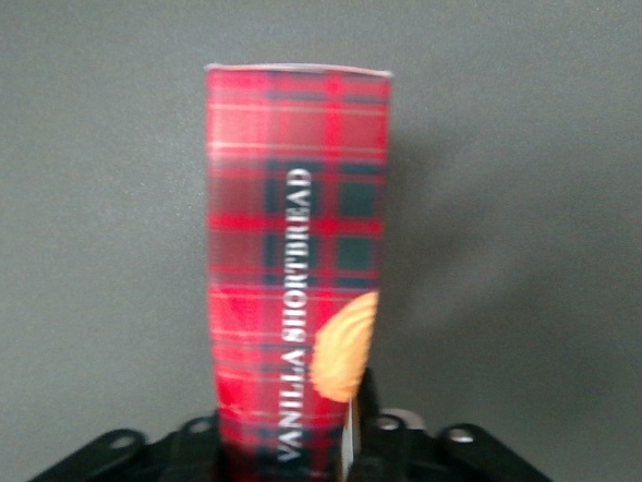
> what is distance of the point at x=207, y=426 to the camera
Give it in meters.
Looks like 0.115 m.
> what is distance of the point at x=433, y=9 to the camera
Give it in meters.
Looks like 0.184 m.
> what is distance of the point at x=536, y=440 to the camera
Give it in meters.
Looks like 0.200 m.
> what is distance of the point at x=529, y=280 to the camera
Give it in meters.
Looks like 0.192 m.
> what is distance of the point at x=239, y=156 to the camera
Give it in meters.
Looks like 0.092 m.
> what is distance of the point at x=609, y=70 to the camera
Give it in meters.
Looks like 0.180 m.
